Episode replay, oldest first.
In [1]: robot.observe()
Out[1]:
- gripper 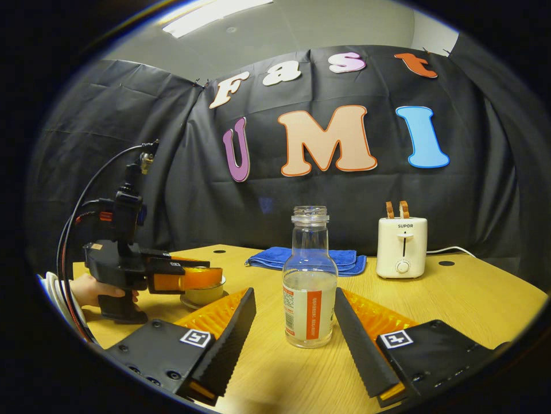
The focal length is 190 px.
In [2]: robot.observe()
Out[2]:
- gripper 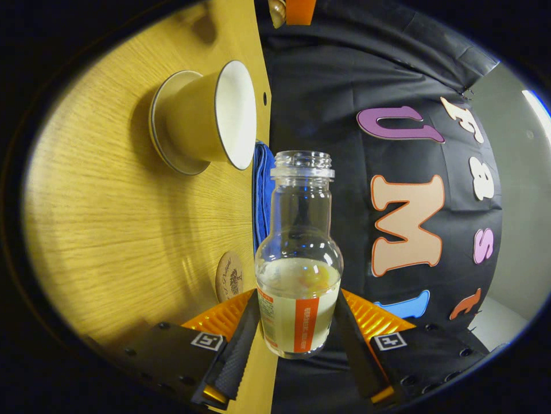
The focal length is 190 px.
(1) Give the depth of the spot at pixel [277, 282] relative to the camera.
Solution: Maybe 10.1 cm.
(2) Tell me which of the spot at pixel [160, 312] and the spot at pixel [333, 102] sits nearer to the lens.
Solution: The closer one is the spot at pixel [160, 312].
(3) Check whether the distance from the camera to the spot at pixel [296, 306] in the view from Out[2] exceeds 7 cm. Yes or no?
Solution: yes
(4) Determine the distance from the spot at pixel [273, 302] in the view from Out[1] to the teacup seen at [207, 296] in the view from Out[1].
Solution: It comes to 11.9 cm.
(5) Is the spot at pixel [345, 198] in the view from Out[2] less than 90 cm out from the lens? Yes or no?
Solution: yes
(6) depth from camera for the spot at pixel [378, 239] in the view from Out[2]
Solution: The depth is 50.5 cm.
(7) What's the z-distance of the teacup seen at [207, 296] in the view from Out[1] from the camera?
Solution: Looks like 25.1 cm.
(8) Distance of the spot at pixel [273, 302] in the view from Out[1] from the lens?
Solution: Around 29.1 cm.
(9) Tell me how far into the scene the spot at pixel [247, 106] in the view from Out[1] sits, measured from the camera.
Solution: Its depth is about 83.3 cm.
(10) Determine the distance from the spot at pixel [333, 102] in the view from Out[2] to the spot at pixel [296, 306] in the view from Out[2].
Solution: Around 71.8 cm, point to point.
